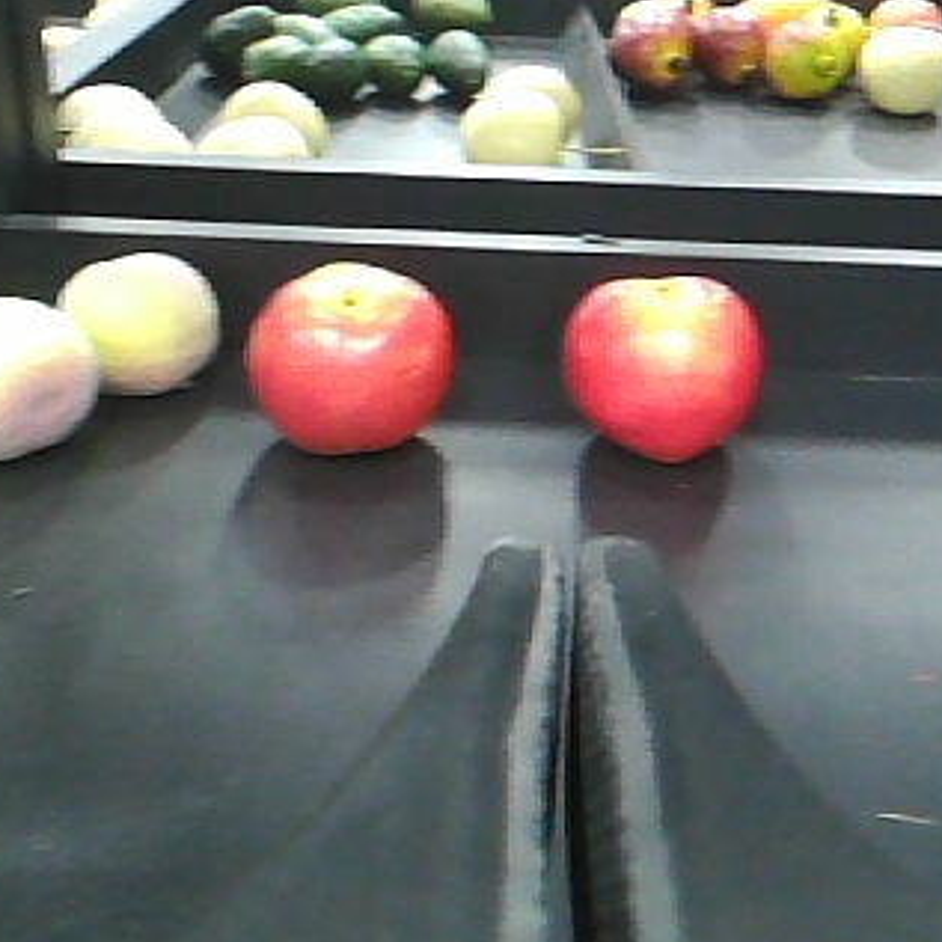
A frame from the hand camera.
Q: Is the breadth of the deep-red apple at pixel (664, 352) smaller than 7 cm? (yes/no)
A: no
